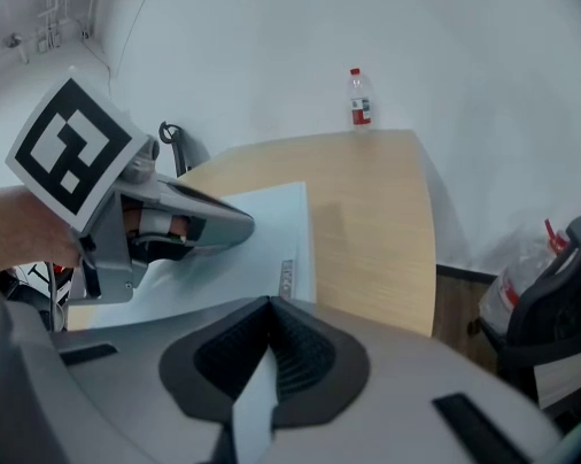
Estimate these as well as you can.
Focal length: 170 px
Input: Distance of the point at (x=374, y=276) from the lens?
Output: 17.5 cm.
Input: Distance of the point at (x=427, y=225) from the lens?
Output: 20.0 cm.
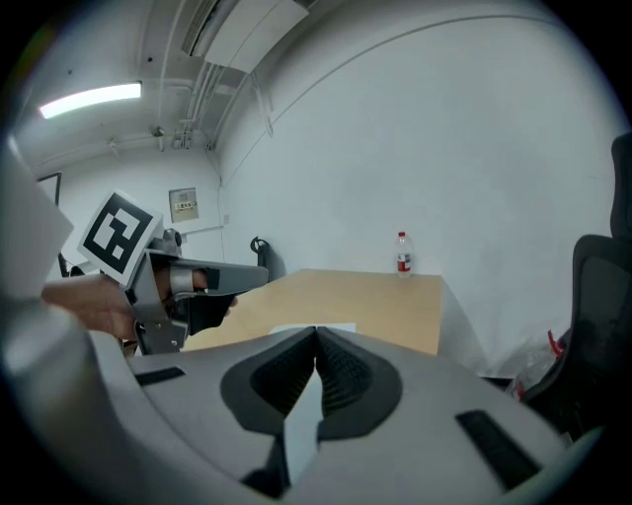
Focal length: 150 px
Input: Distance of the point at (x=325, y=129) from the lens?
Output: 81.3 cm.
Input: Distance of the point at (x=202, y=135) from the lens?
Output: 177.3 cm.
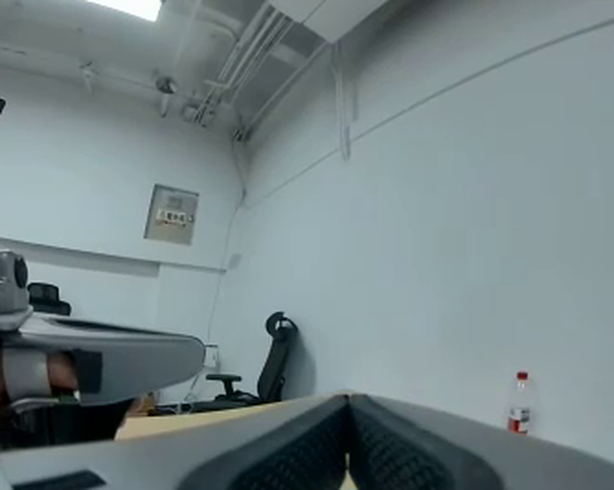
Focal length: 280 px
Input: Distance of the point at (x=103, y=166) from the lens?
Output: 244.7 cm.
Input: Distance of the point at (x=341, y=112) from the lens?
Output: 169.5 cm.
